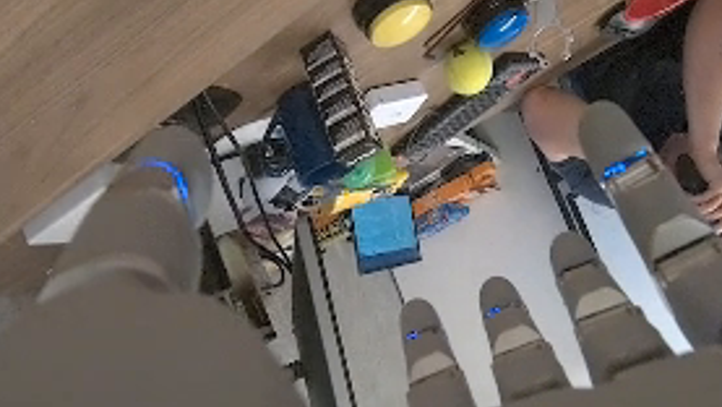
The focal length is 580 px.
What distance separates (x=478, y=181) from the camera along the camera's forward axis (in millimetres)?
1923

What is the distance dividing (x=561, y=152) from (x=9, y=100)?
0.927 m

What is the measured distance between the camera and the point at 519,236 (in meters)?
2.087

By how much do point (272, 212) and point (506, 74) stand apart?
0.450 m

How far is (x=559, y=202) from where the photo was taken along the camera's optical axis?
1.823 metres

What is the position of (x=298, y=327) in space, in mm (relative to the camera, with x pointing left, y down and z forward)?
(91, 174, 866)

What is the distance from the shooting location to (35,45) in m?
0.408

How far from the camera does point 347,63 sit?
0.647m

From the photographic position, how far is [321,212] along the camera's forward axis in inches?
44.05

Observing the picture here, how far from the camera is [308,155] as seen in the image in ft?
2.291

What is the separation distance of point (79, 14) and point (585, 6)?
713 mm

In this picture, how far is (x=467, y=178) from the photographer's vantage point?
1902mm

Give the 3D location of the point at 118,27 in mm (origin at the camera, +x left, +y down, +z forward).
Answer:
(169, -112, 424)

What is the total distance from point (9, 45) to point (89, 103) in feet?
0.307

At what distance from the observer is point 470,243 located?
2182 mm

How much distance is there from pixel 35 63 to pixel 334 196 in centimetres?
66.3

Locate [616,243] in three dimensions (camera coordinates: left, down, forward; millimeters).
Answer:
(-802, 119, 1759)
